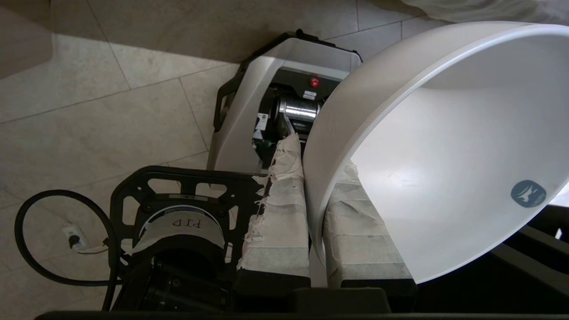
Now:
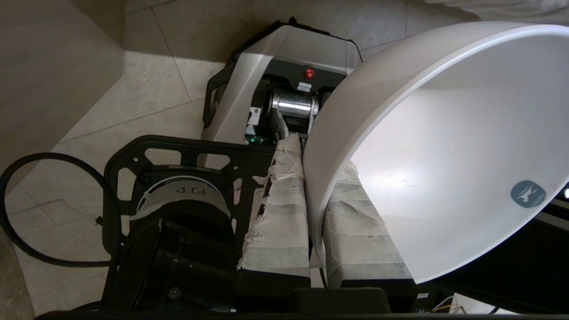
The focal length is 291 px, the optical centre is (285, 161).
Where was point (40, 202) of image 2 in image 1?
out of view
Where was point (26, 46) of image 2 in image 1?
out of view
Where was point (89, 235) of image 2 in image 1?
[34, 220]
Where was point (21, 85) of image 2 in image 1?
out of view
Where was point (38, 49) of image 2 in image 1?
out of view
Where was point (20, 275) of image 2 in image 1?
out of view
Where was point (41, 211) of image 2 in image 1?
out of view
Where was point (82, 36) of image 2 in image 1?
out of view
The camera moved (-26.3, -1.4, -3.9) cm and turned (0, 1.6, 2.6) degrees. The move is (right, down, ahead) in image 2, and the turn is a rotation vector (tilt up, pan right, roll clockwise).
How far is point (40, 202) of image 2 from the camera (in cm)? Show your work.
In image 1: out of view, so can't triangulate
Estimated depth ≈ 116.0 cm
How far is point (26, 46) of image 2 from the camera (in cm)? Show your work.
In image 1: out of view, so can't triangulate
Estimated depth ≈ 40.6 cm
